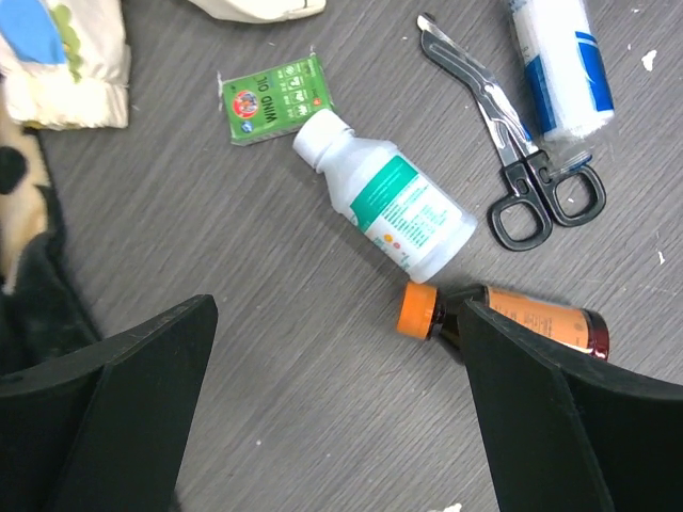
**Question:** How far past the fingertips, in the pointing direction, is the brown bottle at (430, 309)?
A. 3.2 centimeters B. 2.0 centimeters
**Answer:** A

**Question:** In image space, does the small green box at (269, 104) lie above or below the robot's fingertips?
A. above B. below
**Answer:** A

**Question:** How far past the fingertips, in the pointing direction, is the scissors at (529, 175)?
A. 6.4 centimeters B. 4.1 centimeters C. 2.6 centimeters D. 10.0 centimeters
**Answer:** D

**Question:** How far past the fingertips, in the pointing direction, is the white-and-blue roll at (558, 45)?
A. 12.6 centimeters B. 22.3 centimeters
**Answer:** A

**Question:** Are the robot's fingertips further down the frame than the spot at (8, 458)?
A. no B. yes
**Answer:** A

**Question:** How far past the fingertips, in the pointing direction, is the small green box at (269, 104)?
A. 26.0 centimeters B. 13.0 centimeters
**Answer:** B

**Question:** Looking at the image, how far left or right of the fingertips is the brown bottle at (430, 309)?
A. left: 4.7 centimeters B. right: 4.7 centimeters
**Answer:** B

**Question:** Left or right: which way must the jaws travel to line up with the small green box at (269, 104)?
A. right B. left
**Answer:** B

